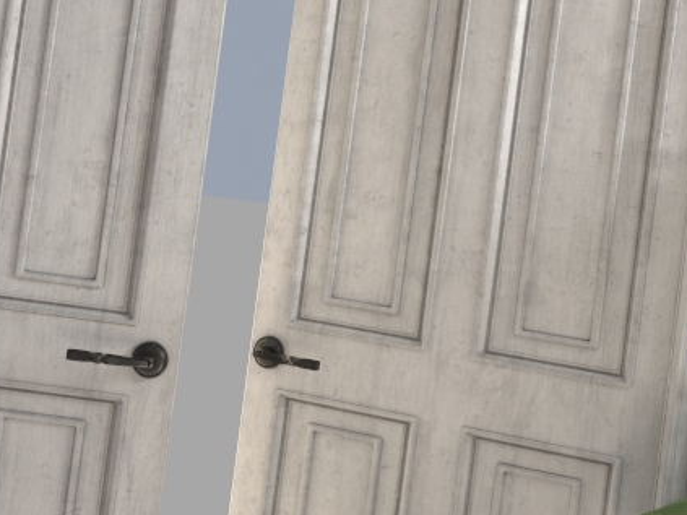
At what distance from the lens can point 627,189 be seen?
10.6 ft

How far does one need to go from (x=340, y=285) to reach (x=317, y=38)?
0.61m

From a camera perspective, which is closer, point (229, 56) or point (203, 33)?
point (203, 33)

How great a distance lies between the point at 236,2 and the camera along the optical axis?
44.0 meters

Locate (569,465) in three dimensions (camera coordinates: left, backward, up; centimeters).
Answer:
(-51, -330, -47)

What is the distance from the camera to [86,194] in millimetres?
3227

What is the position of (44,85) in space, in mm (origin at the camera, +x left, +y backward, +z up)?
(667, -3204, 384)

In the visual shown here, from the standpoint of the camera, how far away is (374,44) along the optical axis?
11.5 feet

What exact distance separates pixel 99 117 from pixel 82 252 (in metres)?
0.30

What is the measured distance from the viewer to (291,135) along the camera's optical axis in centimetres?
357

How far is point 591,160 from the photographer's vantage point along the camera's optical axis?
10.7 feet

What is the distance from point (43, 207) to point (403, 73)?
35.8 inches

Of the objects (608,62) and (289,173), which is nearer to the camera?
(608,62)

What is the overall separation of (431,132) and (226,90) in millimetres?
41588

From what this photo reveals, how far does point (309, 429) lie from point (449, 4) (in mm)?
1086

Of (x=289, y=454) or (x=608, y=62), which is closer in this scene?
(x=608, y=62)

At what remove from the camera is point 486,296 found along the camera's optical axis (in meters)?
3.36

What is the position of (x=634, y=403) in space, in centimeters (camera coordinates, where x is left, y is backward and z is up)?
(-64, -321, -32)

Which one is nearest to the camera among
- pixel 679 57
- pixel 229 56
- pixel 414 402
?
pixel 679 57

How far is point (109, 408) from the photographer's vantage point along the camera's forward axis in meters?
3.25

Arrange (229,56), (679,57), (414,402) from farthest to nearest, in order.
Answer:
(229,56)
(414,402)
(679,57)

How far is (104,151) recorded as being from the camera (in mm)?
3221

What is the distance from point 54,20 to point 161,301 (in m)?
0.67
